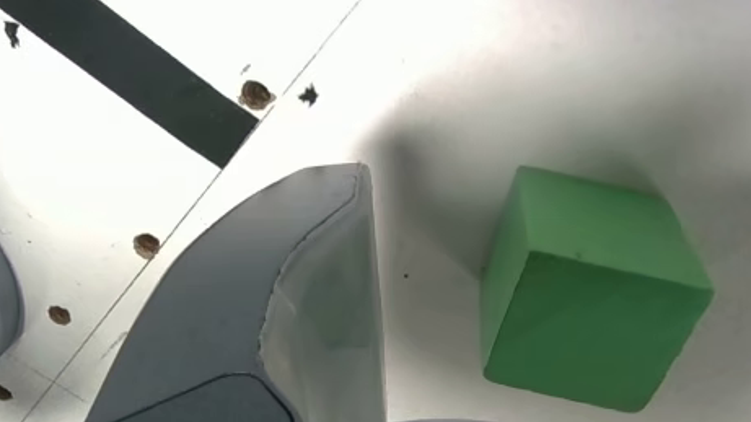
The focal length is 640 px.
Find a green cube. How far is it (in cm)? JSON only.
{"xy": [593, 289], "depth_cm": 13.6}
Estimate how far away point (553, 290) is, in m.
0.137
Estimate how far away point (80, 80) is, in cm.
17.1
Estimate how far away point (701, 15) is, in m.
0.140
